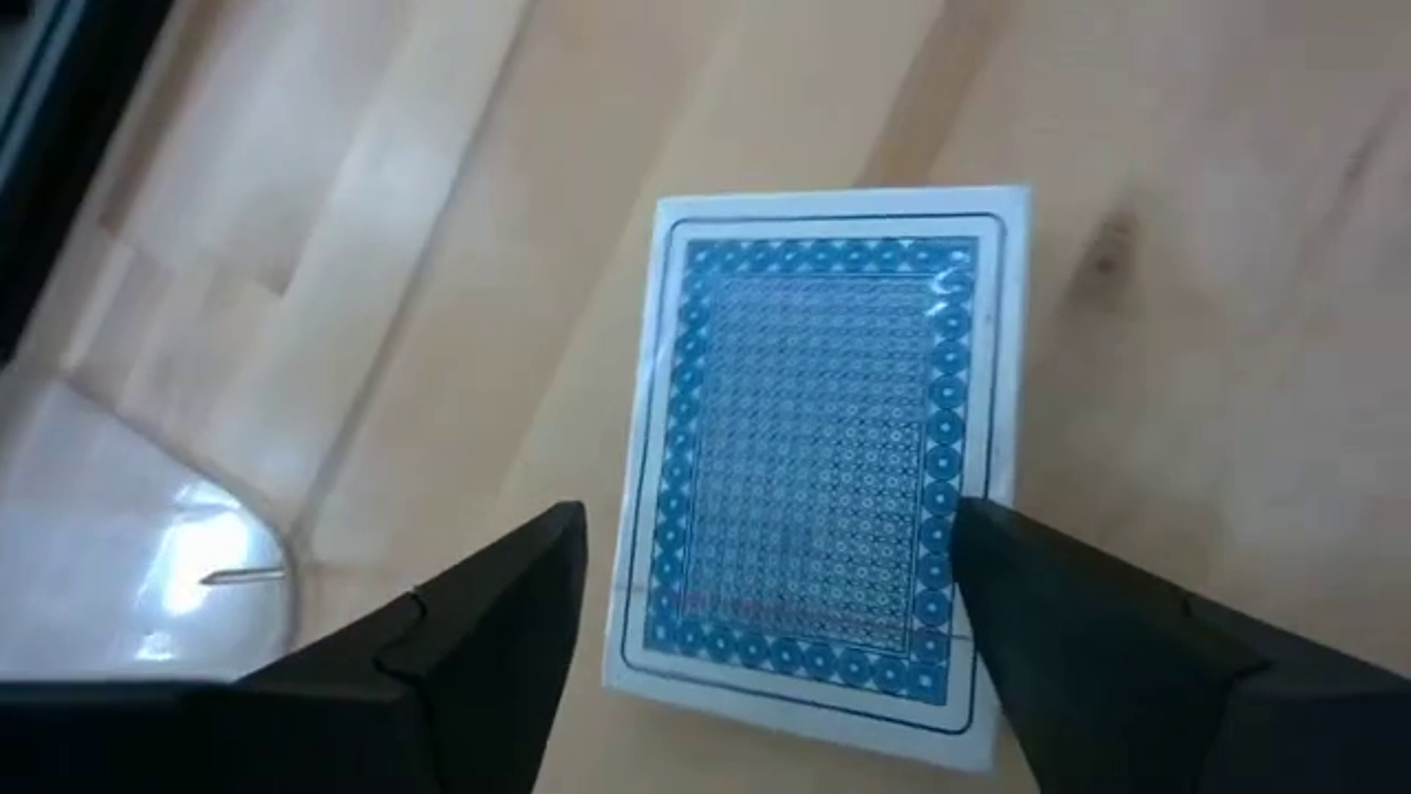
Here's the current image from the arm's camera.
**What gripper opening do I need for the blue-backed playing card?
Options: 0.008 meters | 0.015 meters | 0.061 meters | 0.030 meters**
0.061 meters

**Please estimate the real-world length of the blue-backed playing card, taking its longest visible dimension.
Options: 0.134 meters | 0.086 meters**
0.086 meters

